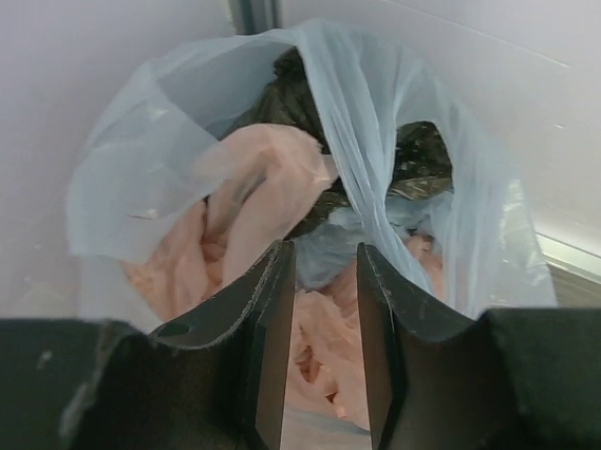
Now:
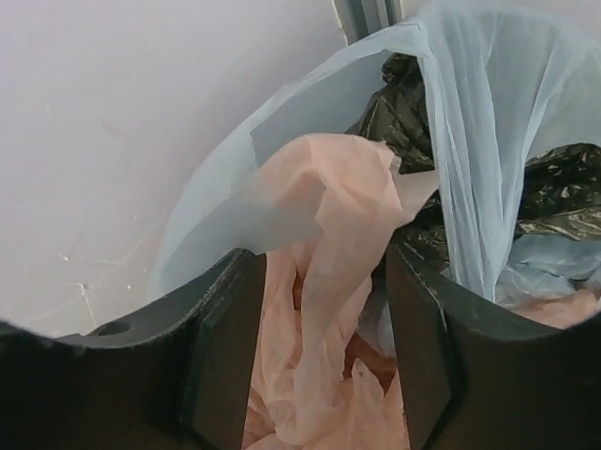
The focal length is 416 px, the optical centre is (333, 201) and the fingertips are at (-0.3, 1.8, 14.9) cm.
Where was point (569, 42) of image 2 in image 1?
[410, 58]
